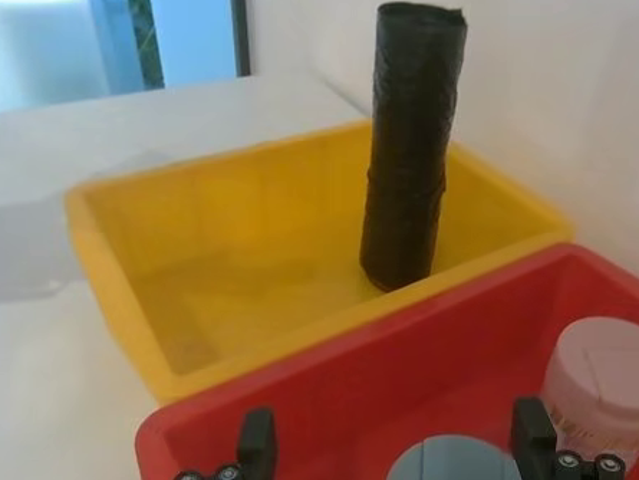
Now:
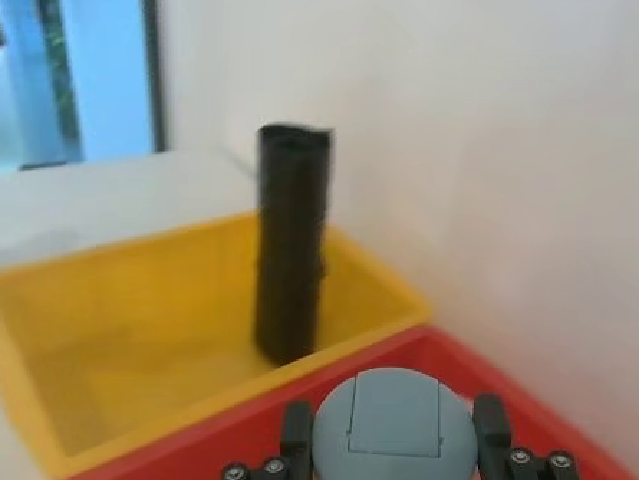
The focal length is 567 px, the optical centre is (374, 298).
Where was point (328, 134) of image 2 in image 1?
[459, 12]
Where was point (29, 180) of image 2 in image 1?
[119, 104]
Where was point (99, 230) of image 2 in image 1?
[191, 152]
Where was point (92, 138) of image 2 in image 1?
[174, 77]
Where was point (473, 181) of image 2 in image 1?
[624, 72]
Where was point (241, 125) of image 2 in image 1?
[333, 41]
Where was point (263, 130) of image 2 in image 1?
[383, 8]
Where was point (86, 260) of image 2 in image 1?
[184, 173]
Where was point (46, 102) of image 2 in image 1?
[128, 46]
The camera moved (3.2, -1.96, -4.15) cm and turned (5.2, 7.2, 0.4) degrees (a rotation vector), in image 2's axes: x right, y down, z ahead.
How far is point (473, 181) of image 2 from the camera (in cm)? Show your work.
Same point in image 1: (624, 72)
Lens distortion: small
Corrected for the turn = (624, 72) rotated by (-5.2, -7.2, -0.4) degrees = (536, 137)
Parallax in x = 536 − 473 = 63 px
Pixels from centre = 536 − 374 = 162 px
Depth = (focal length × move right − pixels from centre × move ahead) ÷ parallax = (567 × 3.2 − 162 × (-4.15)) ÷ 63 = (1814.4 − (-672.3)) ÷ 63 = 2486.7 ÷ 63 = 39.5 cm
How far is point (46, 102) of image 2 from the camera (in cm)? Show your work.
Same point in image 1: (128, 46)
Lens distortion: small
Corrected for the turn = (128, 46) rotated by (-5.2, -7.2, -0.4) degrees = (47, 93)
Parallax in y = 93 − 102 = -9 px, too small to triangulate
Depth ≈ 201.8 cm
